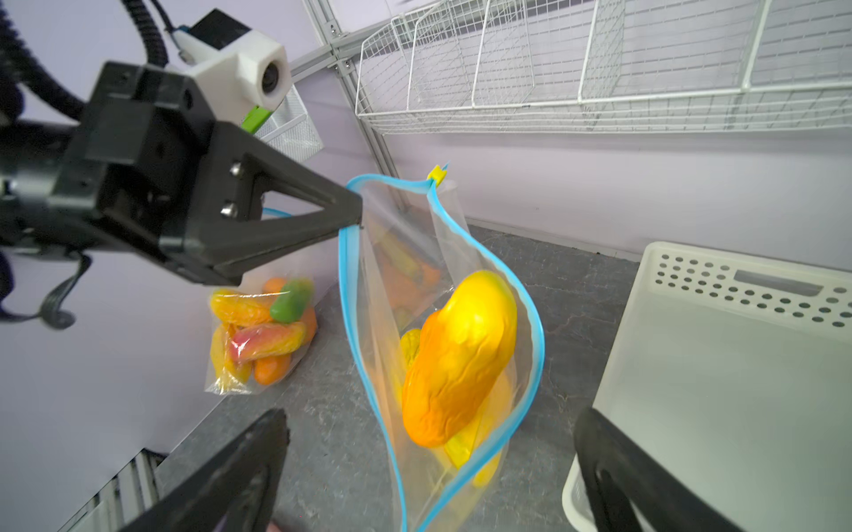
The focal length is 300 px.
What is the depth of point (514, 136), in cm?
51.4
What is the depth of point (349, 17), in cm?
56.6
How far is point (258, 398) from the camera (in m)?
0.550
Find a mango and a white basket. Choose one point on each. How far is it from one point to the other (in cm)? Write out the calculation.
Mango: at (460, 359), depth ≈ 16.9 cm
White basket: at (747, 286), depth ≈ 33.8 cm
Offset across the image ≈ 34.5 cm
Depth offset = 33.8 - 16.9 = 16.9 cm
Distance = sqrt(offset across the image^2 + depth offset^2) = sqrt(34.5^2 + 16.9^2) = 38.4 cm
